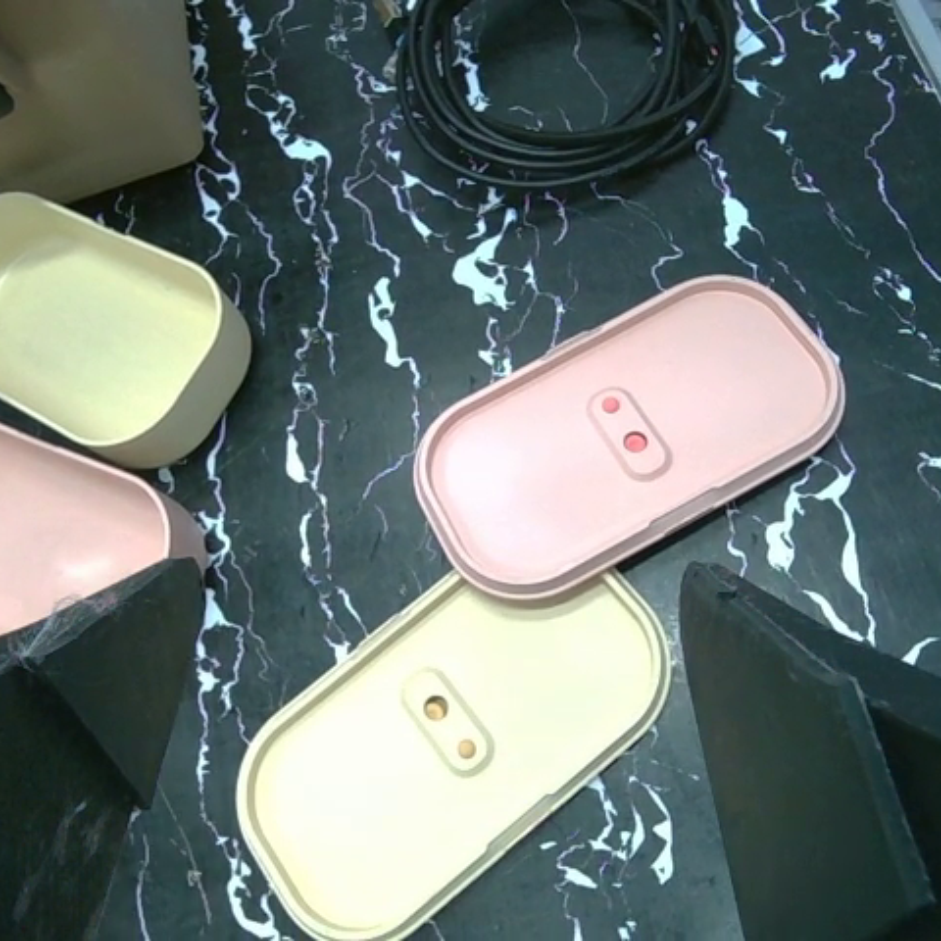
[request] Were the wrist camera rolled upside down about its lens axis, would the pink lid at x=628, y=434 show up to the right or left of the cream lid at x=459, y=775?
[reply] left
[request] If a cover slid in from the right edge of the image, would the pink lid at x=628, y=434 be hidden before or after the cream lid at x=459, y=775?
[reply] before
